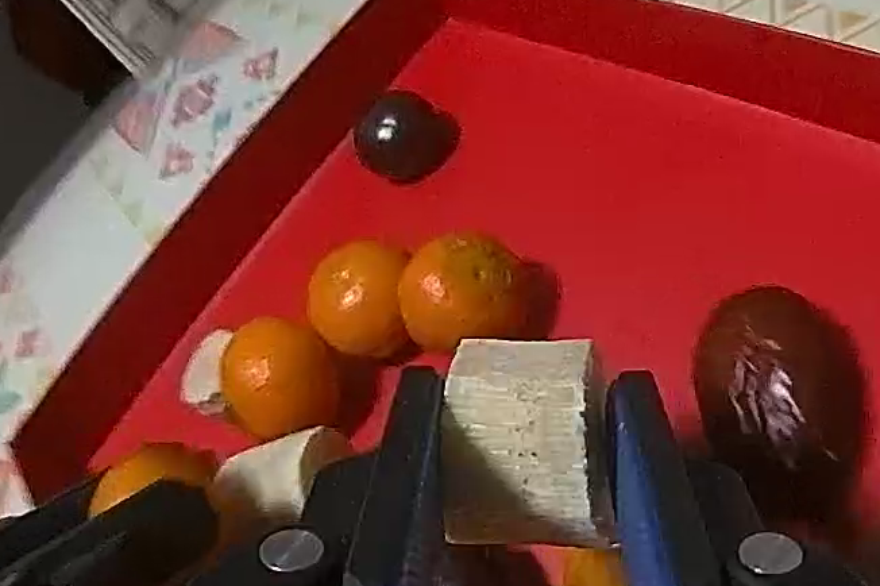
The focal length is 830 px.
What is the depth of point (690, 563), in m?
0.076
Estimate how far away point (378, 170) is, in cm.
27.1
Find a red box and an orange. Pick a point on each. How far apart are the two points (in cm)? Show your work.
Red box: at (667, 155), depth ≈ 23.2 cm
Orange: at (352, 303), depth ≈ 21.6 cm
Offset across the image ≈ 9.5 cm
Depth offset = 23.2 − 21.6 = 1.6 cm
Distance = √(offset across the image² + depth offset²) = √(9.5² + 1.6²) = 9.6 cm
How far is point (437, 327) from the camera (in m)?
0.200
